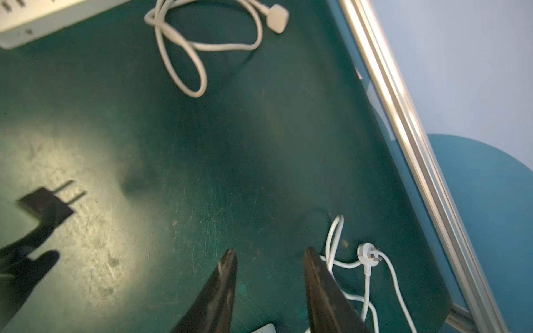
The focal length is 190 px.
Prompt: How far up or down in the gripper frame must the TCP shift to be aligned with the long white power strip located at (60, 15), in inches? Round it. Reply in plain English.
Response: The gripper's vertical error to the long white power strip located at (60, 15), expressed in its own frame, is 5 inches up.

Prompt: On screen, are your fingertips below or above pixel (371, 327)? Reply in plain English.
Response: In the photo, the fingertips are above pixel (371, 327).

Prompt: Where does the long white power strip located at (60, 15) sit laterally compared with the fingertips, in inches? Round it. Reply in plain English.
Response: The lateral shift required before the jaws line up with the long white power strip located at (60, 15) is 11 inches to the left.

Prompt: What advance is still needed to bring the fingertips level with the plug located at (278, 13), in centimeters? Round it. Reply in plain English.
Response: For the fingertips to be even with the plug located at (278, 13), the arm must advance 33 centimeters.

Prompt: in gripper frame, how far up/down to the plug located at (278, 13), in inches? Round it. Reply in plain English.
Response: The TCP, moving up or down in the gripper frame to center on the plug located at (278, 13), needs to go 6 inches up.

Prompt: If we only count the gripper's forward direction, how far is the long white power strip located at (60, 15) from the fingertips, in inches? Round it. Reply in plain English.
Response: The fingertips would come level with the long white power strip located at (60, 15) after a forward move of 9 inches.

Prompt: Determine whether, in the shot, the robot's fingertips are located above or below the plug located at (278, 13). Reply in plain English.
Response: The robot's fingertips appear below the plug located at (278, 13) in the shot.

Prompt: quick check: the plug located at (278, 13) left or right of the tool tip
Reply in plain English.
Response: The lateral correction needed for the plug located at (278, 13) is to the right.

